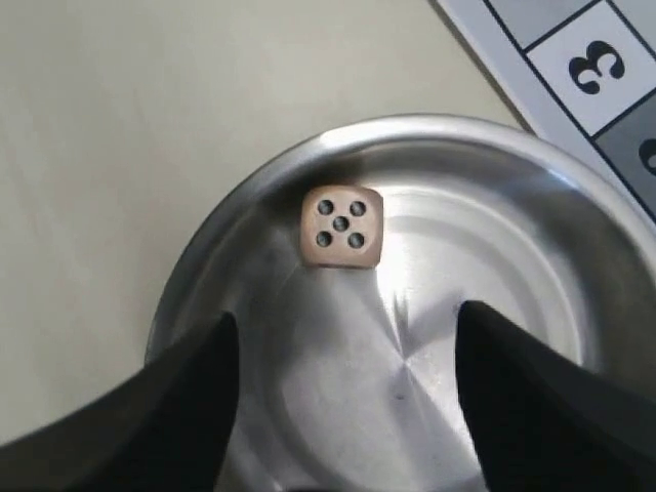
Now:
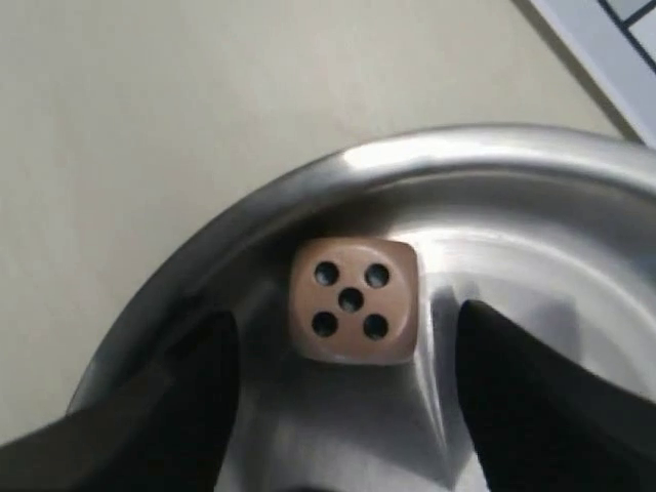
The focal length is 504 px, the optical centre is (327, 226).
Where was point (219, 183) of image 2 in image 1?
[246, 151]
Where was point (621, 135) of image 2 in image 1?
[519, 126]
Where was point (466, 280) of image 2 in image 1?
[415, 221]
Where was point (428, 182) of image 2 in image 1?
[391, 149]
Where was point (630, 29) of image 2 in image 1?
[528, 55]
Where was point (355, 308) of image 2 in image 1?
[343, 229]
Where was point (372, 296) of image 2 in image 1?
[354, 222]
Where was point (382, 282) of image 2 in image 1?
[361, 213]
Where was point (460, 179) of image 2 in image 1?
[411, 147]
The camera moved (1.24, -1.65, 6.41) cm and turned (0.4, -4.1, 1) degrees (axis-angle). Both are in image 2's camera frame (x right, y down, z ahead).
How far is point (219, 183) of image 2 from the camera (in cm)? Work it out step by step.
Same point in image 1: (246, 151)
Lens distortion: small
Corrected for the turn = (246, 151) rotated by (-0.4, 4.1, -1) degrees = (281, 156)
Disparity in x = 281 − 219 = 62 px
Pixels from centre = 281 − 327 = -46 px
Depth = (focal length × move right − pixels from centre × move ahead) / disparity = (504 × 1.24 − (-46) × 6.41) / 62 = (624.96 − (-294.86)) / 62 = 919.82 / 62 = 14.8 cm
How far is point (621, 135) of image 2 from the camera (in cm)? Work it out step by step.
Same point in image 1: (519, 126)
Lens distortion: small
Corrected for the turn = (519, 126) rotated by (-0.4, 4.1, -1) degrees = (559, 123)
Disparity in x = 559 − 621 = -62 px
Pixels from centre = 559 − 327 = 232 px
Depth = (focal length × move right − pixels from centre × move ahead) / disparity = (504 × 1.24 − 232 × 6.41) / (-62) = (624.96 − 1487.12) / (-62) = -862.16 / (-62) = 13.9 cm
